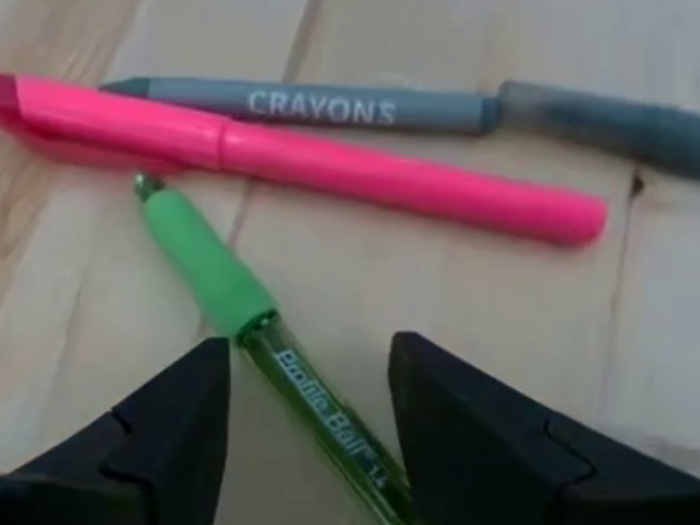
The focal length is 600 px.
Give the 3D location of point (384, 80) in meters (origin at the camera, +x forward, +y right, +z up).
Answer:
(0.128, 0.007, 0.038)

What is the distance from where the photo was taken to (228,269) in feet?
0.354

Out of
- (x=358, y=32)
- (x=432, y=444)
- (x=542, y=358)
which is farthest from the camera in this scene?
(x=358, y=32)

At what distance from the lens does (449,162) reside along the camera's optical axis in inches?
4.81

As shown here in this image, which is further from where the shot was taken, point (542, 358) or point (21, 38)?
point (21, 38)

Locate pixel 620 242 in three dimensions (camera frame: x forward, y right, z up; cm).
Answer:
(11.6, 4.8, 0.3)

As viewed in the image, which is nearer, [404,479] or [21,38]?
[404,479]

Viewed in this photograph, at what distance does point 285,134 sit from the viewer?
118 millimetres

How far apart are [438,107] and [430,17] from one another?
0.086 ft

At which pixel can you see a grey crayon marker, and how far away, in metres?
[330, 107], 0.122 metres

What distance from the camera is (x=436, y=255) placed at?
0.380 ft

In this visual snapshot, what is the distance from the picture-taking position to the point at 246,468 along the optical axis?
0.330 ft

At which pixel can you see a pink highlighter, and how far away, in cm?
[311,159], 11.6 cm

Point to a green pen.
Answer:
(220, 283)

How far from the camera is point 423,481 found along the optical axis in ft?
0.303

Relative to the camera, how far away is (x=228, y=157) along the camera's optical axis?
0.390 ft

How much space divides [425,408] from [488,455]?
19mm

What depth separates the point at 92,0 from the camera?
0.453 ft

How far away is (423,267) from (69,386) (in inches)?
2.66
